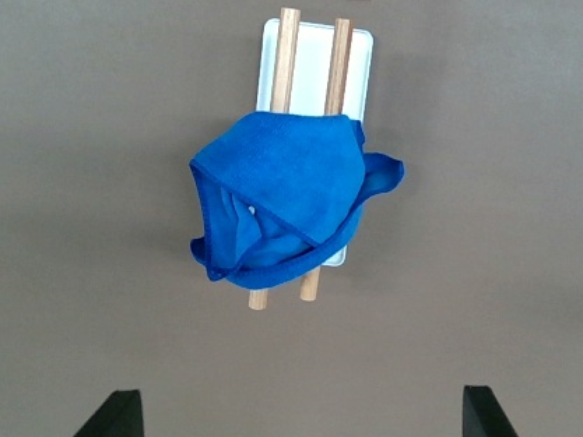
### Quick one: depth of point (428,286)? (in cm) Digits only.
58.0

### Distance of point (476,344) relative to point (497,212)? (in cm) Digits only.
15.1

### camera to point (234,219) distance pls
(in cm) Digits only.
42.8

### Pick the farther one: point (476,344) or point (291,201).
point (476,344)

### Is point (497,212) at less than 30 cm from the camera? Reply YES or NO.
NO

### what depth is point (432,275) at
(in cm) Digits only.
57.6

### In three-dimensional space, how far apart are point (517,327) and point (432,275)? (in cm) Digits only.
11.4

